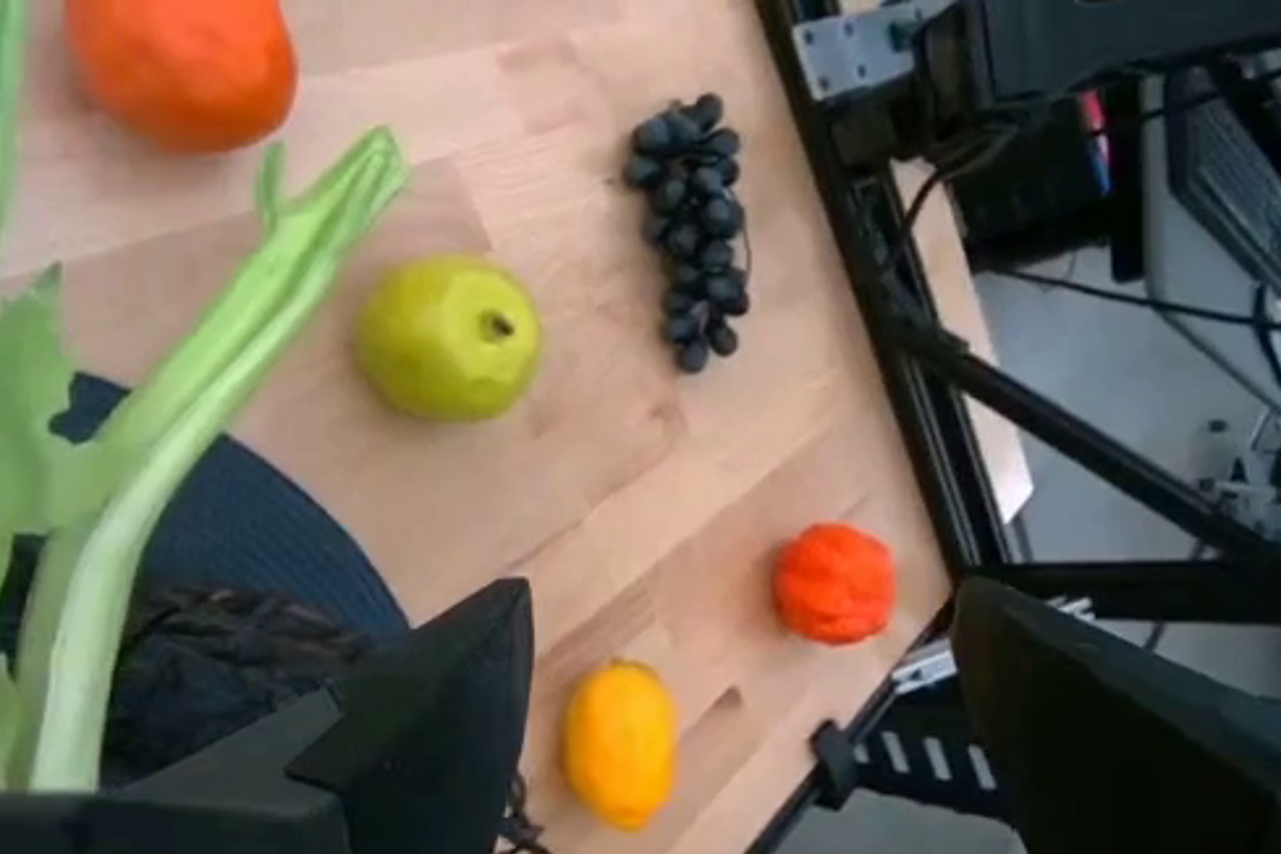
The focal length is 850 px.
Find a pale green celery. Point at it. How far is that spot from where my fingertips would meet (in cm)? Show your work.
Where the fingertips would meet: pixel (740, 628), depth ≈ 11.0 cm
Pale green celery: pixel (168, 420), depth ≈ 18.4 cm
Forward = object depth - fingertip depth = 18.4 - 11.0 = 7.4 cm
Right of the fingertips ≈ -11.7 cm
Down from the fingertips ≈ -3.2 cm
Total distance = √(forward² + right² + down²) = √(7.4² + (-11.7)² + (-3.2)²) = 14.2 cm
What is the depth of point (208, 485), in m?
0.32
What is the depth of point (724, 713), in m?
0.51
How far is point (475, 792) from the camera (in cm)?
8.6
